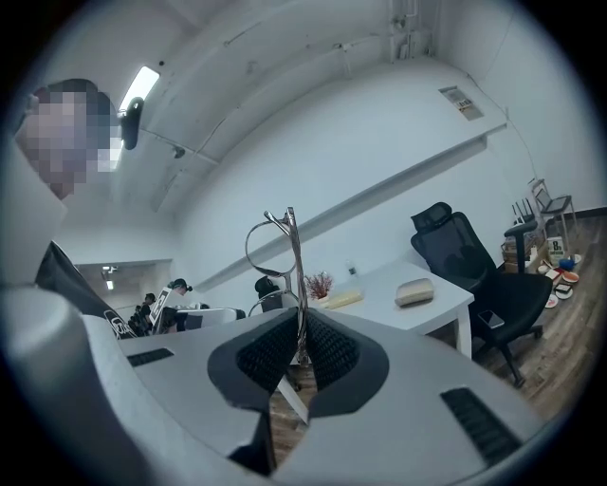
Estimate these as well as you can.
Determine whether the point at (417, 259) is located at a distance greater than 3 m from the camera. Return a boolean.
False
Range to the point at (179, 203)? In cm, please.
Looks like 214 cm.
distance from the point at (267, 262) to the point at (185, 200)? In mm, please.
The distance is about 2073 mm.
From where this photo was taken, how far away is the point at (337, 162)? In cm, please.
That's 128 cm.
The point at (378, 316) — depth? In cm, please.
I'd say 54 cm.
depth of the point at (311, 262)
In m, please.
Its depth is about 1.53 m.
